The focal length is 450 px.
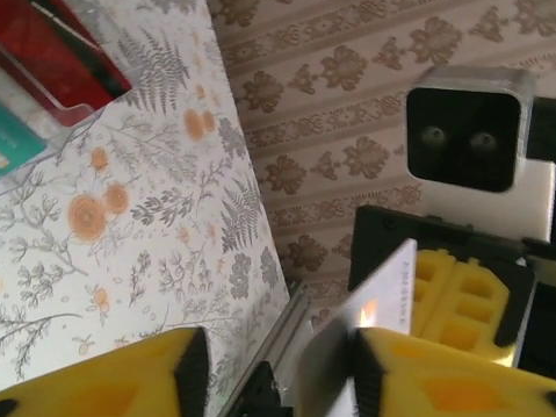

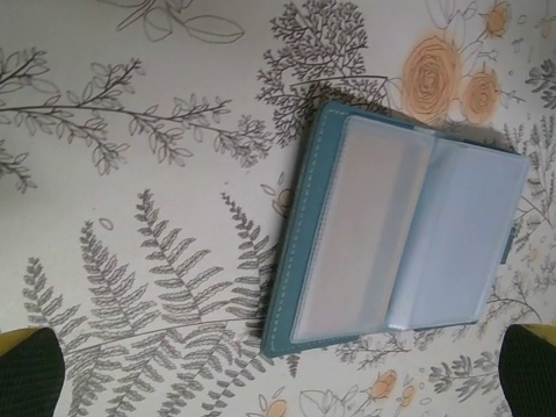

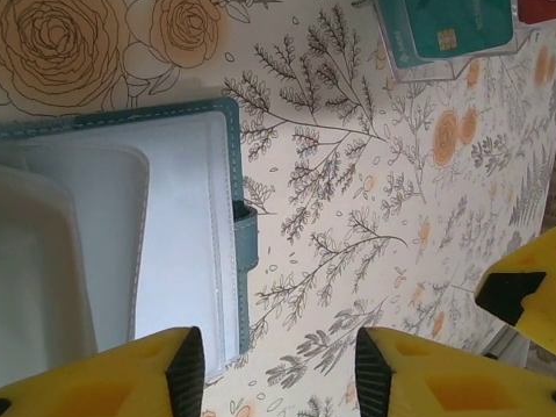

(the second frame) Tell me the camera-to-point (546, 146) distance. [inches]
11.1
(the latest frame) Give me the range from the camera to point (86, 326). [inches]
4.4
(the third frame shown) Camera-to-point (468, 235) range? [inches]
15.3
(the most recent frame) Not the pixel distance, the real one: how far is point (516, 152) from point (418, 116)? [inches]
9.0
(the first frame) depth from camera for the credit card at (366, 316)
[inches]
3.8
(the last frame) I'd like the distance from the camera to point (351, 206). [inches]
9.5
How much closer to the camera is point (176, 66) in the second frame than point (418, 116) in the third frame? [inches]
5.3
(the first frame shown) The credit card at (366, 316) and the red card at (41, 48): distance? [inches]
10.2
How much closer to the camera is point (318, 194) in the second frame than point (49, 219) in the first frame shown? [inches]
6.4
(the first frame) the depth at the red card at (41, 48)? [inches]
10.3
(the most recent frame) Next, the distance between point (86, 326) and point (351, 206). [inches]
6.2
